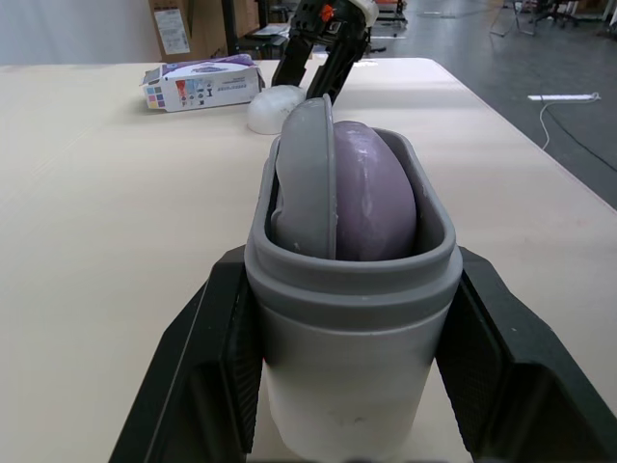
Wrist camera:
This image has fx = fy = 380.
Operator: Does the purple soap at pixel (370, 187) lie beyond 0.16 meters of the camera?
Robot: Nope.
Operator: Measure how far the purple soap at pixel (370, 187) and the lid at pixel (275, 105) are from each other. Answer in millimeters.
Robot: ~284 millimeters.
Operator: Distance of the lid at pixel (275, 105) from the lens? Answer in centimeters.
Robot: ~33.2 centimeters.
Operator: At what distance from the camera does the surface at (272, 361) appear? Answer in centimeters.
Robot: ~7.9 centimeters.
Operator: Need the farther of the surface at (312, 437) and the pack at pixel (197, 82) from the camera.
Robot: The pack at pixel (197, 82).
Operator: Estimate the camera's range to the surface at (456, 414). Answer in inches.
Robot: ~3.0 inches.
